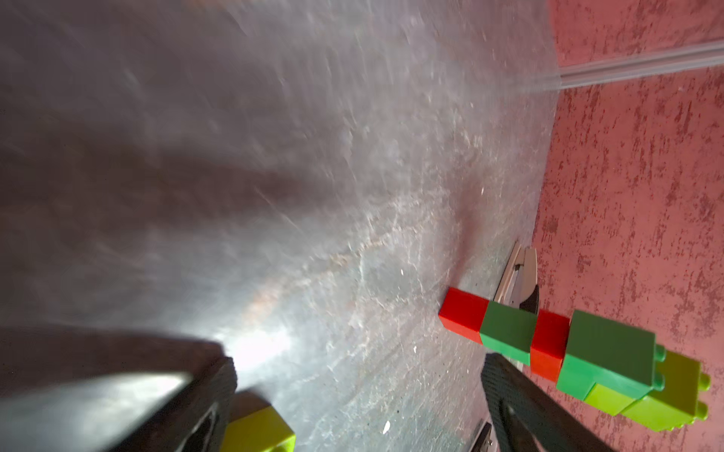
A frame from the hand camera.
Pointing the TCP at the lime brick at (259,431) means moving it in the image down.
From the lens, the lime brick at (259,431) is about 10 centimetres away.
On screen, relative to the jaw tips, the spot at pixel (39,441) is lower.
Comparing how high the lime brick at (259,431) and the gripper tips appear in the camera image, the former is lower.
